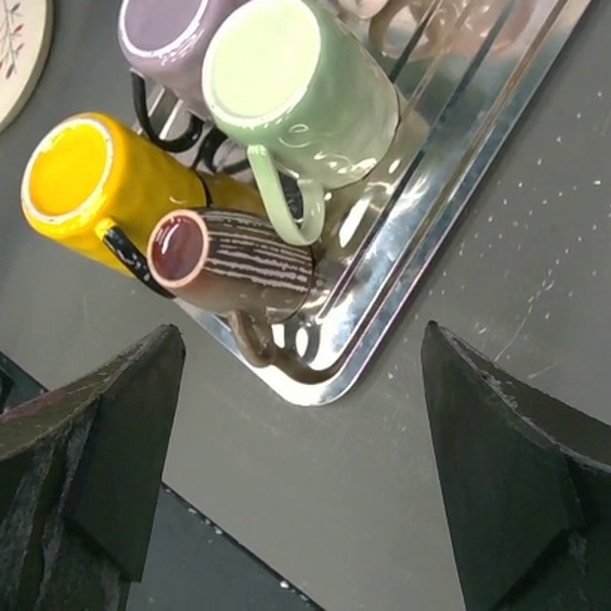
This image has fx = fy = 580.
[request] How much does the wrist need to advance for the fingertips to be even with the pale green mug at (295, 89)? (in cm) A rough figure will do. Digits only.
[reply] 16
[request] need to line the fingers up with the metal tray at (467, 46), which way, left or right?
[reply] right
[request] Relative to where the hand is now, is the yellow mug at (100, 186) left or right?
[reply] left
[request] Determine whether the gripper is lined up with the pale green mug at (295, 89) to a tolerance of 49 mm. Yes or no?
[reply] yes
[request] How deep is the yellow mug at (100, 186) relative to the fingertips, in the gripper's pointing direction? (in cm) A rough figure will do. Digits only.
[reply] 16
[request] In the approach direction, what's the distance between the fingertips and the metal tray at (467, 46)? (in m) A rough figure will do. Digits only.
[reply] 0.23
